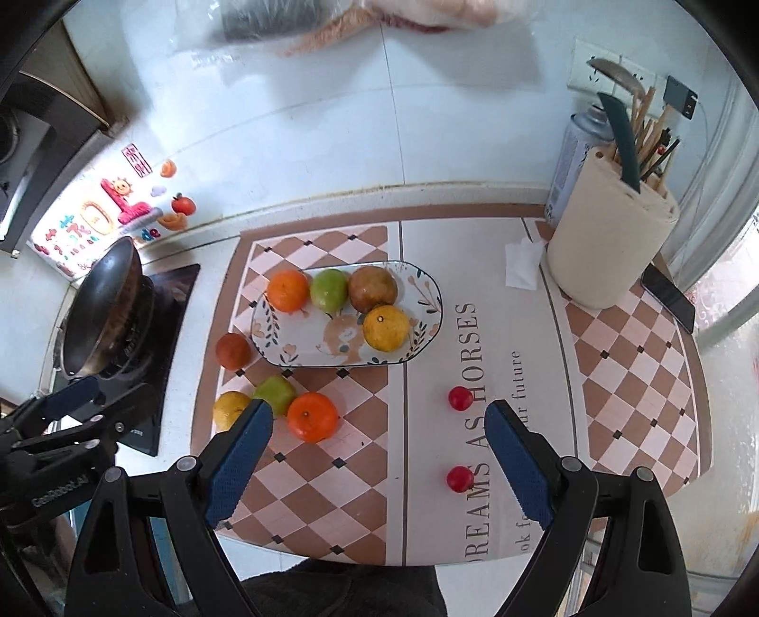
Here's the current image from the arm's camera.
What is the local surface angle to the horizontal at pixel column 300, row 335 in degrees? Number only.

1

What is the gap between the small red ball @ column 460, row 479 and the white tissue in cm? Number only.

26.4

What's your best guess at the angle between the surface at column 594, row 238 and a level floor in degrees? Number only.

88

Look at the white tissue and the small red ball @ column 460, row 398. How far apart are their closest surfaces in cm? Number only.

17.5

